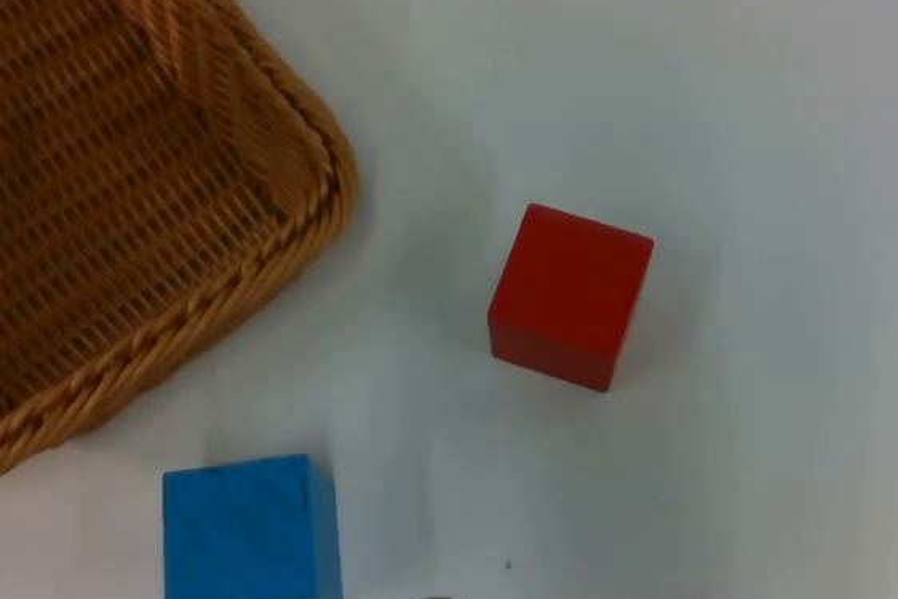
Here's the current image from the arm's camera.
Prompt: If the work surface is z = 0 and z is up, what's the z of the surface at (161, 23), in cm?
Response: ~3.6cm

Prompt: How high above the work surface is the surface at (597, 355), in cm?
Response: ~4.5cm

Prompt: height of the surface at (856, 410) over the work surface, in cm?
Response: ~0.0cm

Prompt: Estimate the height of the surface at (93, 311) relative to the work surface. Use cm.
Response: ~1.5cm

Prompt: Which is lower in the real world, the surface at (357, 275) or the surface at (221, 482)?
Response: the surface at (357, 275)

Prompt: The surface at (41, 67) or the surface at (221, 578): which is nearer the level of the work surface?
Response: the surface at (41, 67)

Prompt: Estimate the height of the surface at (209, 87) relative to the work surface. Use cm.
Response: ~3.5cm

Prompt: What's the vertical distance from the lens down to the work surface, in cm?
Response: ~37.5cm

